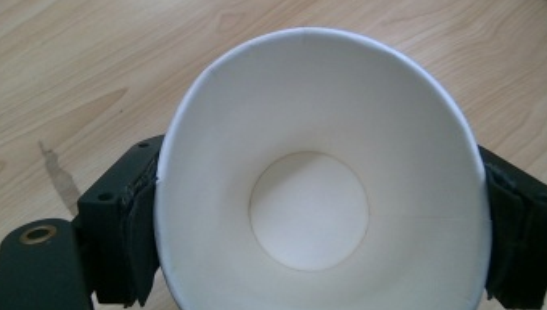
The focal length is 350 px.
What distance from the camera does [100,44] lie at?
199mm

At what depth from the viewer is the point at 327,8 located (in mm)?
218

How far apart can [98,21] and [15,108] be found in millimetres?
68

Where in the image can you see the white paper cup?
(320, 199)

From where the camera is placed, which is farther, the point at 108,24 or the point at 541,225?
the point at 108,24

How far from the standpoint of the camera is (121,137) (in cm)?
18.4

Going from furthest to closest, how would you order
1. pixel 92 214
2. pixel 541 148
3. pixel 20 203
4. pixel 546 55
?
pixel 546 55 > pixel 541 148 > pixel 20 203 > pixel 92 214

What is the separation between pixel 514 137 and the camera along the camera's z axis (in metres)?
0.201

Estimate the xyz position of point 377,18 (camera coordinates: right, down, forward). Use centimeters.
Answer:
(6.5, -8.6, 21.9)

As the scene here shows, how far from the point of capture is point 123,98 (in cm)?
19.0

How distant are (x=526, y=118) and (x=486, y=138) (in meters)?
0.031

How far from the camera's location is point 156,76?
0.196m

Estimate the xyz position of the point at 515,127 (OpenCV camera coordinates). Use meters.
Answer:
(0.140, -0.016, 0.203)

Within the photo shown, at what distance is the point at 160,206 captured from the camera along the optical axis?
0.078 m

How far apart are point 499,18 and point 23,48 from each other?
0.292 meters

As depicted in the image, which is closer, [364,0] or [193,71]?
[193,71]

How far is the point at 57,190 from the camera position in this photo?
173 mm

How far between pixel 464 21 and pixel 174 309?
23.8 centimetres
